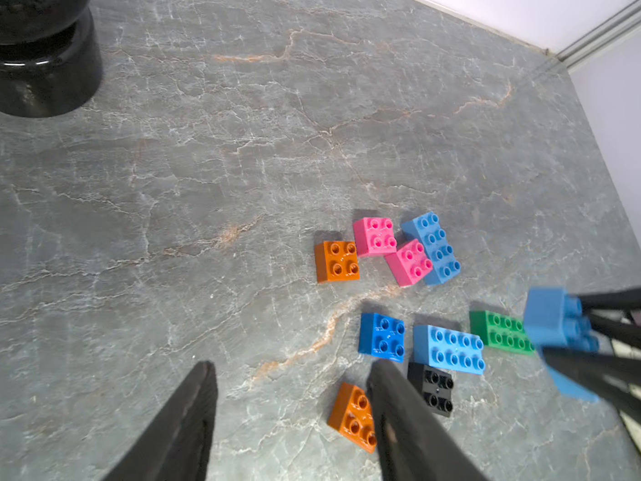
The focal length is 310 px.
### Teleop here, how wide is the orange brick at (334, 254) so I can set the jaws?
About 0.037 m across.

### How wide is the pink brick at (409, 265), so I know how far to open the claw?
It measures about 0.036 m.

